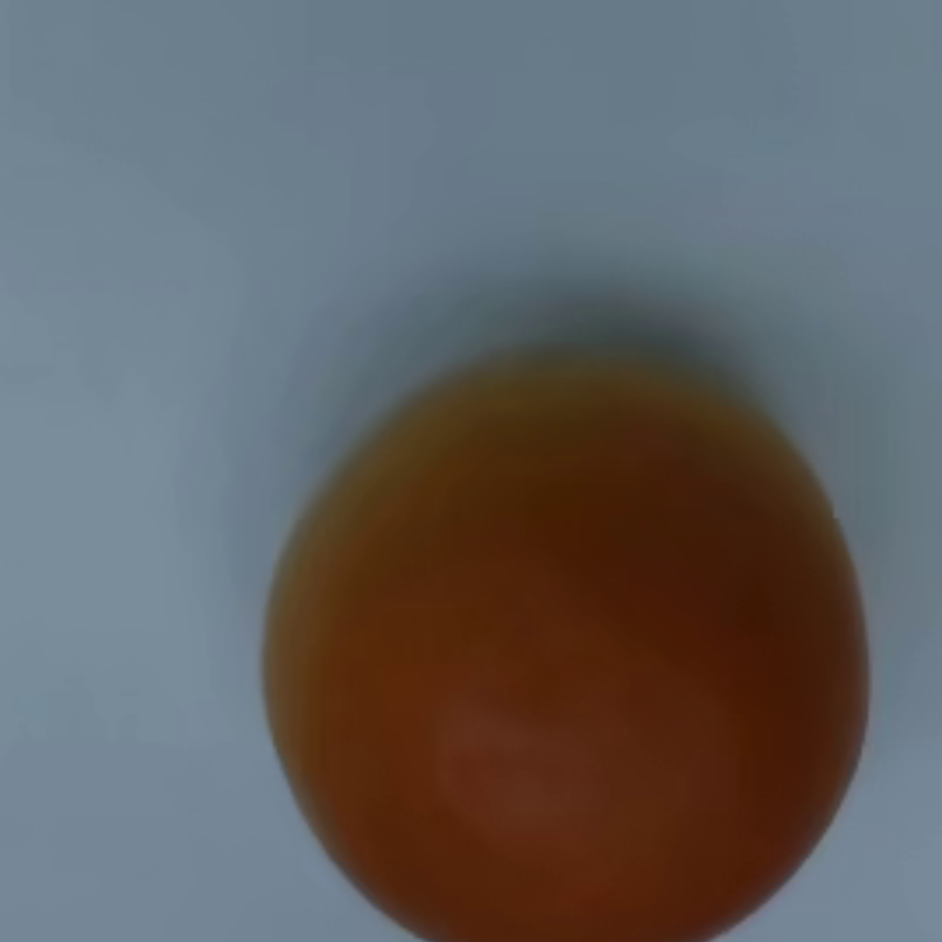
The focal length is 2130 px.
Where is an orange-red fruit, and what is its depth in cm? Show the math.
Location: (572, 667)
Opposite edges: (264, 663), (866, 663)
Size in pixels = 866 - 264 = 602 px
Physical size ≈ 6.4 cm
Depth = focal length · physical size / size in pixels = 2130 · 6.4 / 602 = 22.6 cm
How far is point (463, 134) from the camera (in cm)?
24.9
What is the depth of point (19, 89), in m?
0.244
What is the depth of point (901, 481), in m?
0.263
